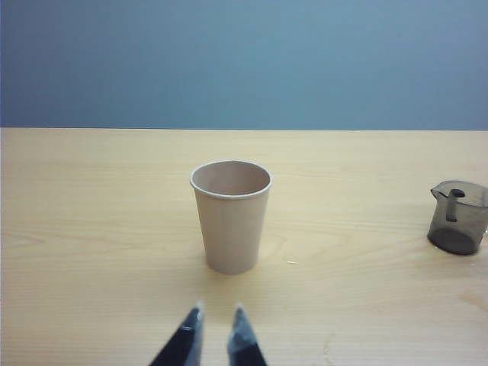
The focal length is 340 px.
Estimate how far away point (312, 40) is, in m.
0.646
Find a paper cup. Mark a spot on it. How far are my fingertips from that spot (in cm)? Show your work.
Where the fingertips would meet: at (216, 322), depth: about 9.5 cm
Paper cup: at (231, 187), depth: about 34.8 cm
Forward = object depth - fingertip depth = 34.8 - 9.5 = 25.3 cm
Right of the fingertips: about -1.0 cm
Down from the fingertips: about -3.5 cm
Distance = sqrt(forward^2 + right^2 + down^2) = sqrt(25.3^2 + (-1.0)^2 + (-3.5)^2) = 25.6 cm
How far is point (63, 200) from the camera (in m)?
0.458
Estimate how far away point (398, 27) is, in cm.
63.9
